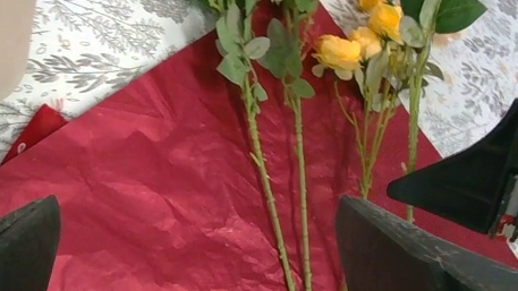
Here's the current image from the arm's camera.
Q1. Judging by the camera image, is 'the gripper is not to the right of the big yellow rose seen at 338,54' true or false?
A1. True

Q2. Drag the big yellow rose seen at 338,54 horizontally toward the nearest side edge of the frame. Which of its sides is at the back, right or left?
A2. Left

